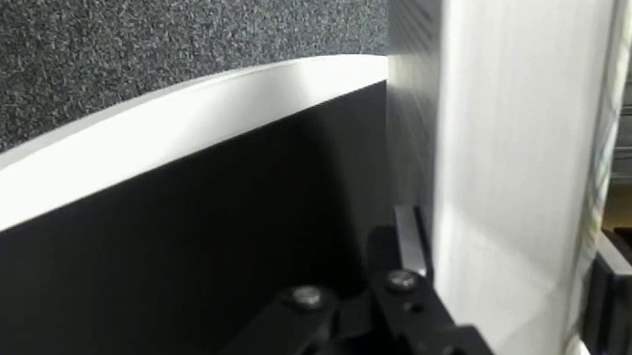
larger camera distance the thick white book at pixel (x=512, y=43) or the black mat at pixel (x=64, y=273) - The black mat.
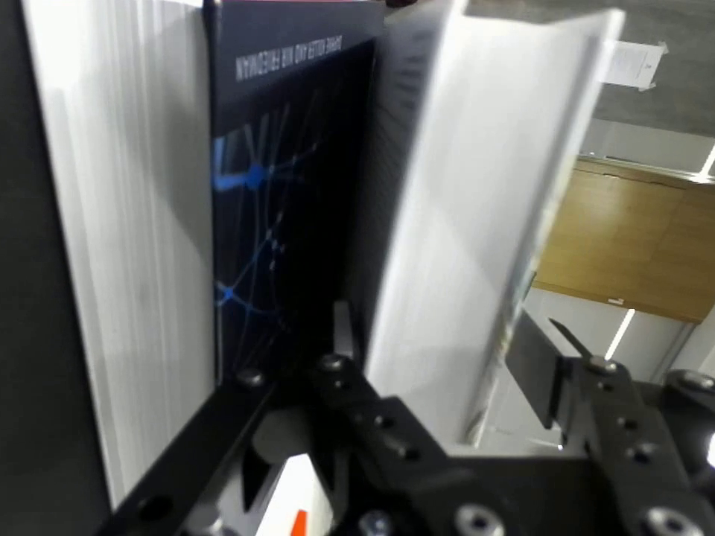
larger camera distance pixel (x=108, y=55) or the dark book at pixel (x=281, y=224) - The dark book at pixel (x=281, y=224).
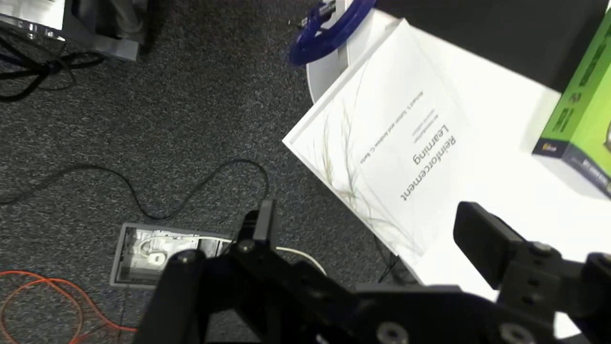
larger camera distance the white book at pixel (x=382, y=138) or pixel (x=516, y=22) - Pixel (x=516, y=22).
